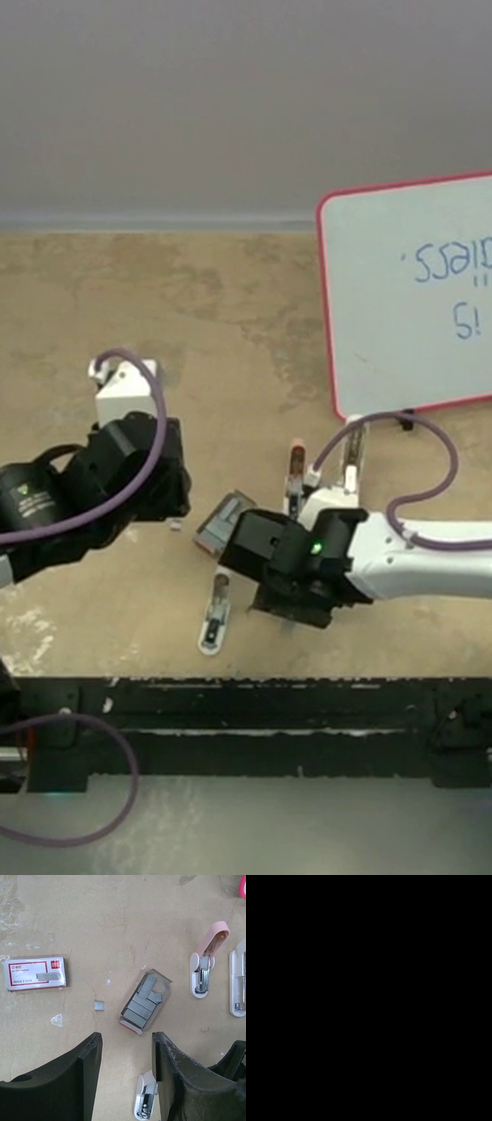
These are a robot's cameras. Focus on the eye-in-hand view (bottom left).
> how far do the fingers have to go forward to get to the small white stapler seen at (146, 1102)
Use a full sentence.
In the gripper's forward direction, the gap from the tips to the small white stapler seen at (146, 1102) measures 1.8 cm.
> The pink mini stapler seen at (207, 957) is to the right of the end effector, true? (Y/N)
Y
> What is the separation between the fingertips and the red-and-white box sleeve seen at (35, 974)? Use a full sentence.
Measured from the fingertips, the red-and-white box sleeve seen at (35, 974) is 17.8 cm away.
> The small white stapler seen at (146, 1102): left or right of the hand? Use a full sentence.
The small white stapler seen at (146, 1102) lies to the gripper's right.
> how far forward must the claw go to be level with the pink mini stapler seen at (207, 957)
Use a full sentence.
The forward offset of the pink mini stapler seen at (207, 957) from the gripper's fingertips along the approach axis is 17.3 cm.
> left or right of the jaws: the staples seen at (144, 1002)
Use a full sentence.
To grasp the staples seen at (144, 1002), the jaws have to slide right.
